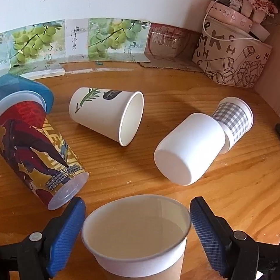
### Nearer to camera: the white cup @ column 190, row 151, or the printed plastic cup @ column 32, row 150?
The printed plastic cup

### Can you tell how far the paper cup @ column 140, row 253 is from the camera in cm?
7.8 centimetres

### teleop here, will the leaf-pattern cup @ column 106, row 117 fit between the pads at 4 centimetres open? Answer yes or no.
No

